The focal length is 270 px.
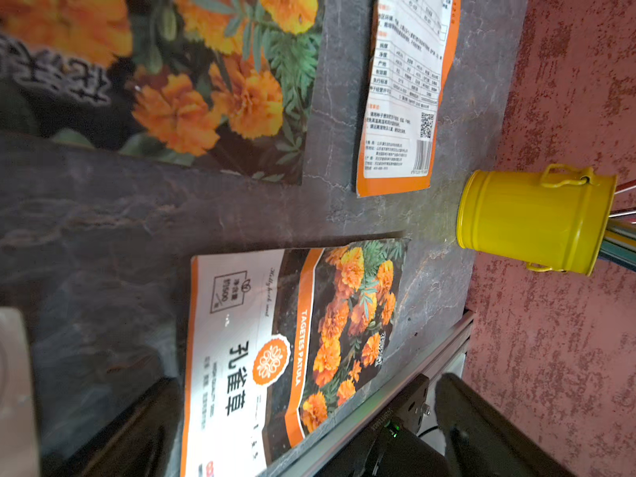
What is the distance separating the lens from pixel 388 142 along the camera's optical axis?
0.573 ft

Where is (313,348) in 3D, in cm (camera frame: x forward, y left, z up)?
(16.3, 0.3, -6.3)

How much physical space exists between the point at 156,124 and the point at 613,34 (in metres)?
0.54

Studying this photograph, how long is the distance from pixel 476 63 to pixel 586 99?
0.23m

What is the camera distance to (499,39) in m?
0.30

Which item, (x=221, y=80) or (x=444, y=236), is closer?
(x=221, y=80)

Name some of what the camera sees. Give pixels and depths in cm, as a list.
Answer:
- marigold seed bag [292, 343]: 14.8 cm

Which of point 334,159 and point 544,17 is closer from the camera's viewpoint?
point 334,159

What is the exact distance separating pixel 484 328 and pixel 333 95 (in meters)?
0.49

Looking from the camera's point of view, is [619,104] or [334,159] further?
[619,104]

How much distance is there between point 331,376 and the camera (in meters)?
0.19

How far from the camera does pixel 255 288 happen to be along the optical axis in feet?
0.40

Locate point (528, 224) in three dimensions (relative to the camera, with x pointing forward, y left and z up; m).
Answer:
(0.273, -0.207, 0.013)

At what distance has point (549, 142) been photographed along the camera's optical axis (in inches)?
15.76

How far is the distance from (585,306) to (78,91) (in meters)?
0.55

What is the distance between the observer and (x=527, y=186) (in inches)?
10.96

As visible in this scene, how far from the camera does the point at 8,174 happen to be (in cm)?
6.1

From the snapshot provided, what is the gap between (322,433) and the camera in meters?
0.20
